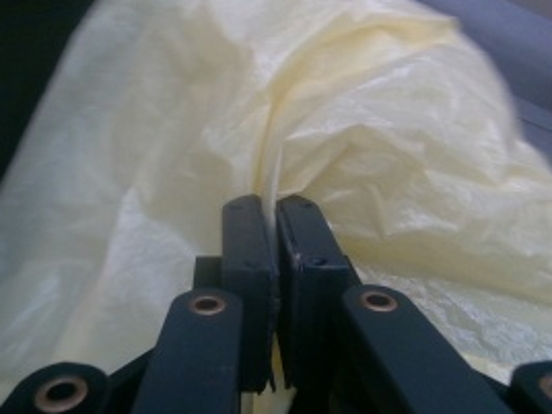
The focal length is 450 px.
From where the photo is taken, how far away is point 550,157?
1508 mm

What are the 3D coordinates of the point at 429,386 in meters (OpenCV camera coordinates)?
(0.018, 0.021, 0.056)

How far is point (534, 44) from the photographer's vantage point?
1846mm

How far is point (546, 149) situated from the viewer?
152.5 cm

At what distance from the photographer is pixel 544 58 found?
5.905ft

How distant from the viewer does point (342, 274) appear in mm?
78

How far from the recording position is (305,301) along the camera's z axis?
0.078m

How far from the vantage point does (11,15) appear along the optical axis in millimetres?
169

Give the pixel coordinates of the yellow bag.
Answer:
[324,126]

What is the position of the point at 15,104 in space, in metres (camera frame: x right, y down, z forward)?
(-0.118, -0.047, 0.189)

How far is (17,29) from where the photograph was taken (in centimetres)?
17.4
